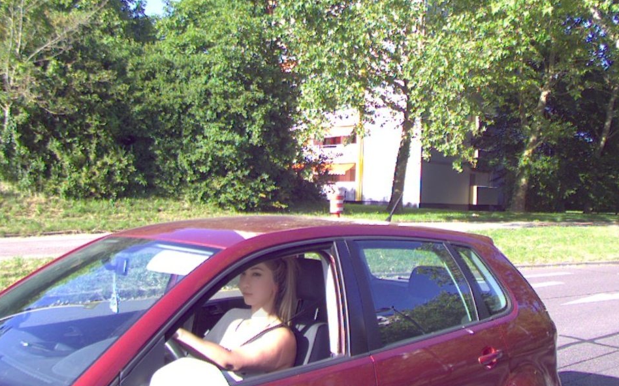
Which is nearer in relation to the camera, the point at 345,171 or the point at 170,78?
the point at 170,78

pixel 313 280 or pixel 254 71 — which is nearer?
pixel 313 280

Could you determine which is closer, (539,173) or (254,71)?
(254,71)

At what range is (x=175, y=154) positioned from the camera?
71.9 feet

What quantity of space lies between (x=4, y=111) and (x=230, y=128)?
7.31m

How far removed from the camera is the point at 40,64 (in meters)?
20.2

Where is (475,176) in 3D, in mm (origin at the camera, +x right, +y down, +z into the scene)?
(13195, -1276, 52785)

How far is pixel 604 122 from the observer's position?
144 feet

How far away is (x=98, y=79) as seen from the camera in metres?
20.0

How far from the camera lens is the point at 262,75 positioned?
76.3 ft

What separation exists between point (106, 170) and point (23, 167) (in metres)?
2.47

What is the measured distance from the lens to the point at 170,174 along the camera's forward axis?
2180 cm

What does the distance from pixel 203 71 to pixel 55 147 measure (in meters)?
6.10

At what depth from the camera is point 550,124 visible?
114 feet

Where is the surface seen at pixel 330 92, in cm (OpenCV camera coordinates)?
(66, -322, 2162)

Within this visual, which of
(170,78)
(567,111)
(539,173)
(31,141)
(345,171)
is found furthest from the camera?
(345,171)

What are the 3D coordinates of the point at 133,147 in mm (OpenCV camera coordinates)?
(-6076, -1532, 22099)

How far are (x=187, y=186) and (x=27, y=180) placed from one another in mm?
5171

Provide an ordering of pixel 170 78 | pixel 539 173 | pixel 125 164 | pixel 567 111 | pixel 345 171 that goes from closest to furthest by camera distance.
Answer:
pixel 125 164 → pixel 170 78 → pixel 539 173 → pixel 567 111 → pixel 345 171

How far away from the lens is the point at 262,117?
22.7 m

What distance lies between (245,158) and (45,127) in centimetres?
684

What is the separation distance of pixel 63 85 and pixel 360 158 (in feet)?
101

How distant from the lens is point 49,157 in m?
19.6
